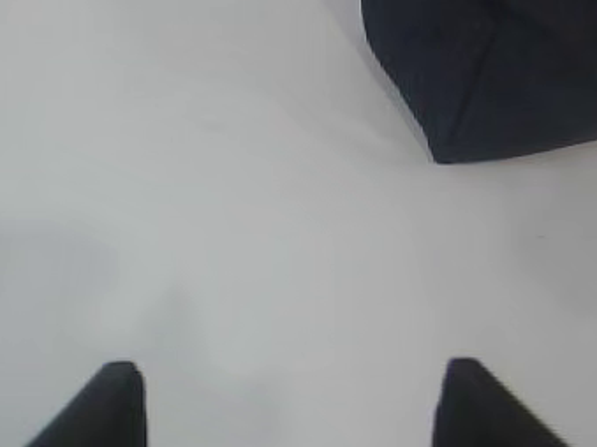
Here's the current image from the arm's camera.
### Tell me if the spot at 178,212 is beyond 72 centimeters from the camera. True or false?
False.

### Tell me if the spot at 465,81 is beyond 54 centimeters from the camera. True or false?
False.

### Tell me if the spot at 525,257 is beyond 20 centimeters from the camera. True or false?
True.

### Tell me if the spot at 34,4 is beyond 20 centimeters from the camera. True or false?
True.

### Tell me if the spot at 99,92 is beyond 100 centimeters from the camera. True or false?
False.

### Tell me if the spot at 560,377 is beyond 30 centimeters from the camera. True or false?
True.

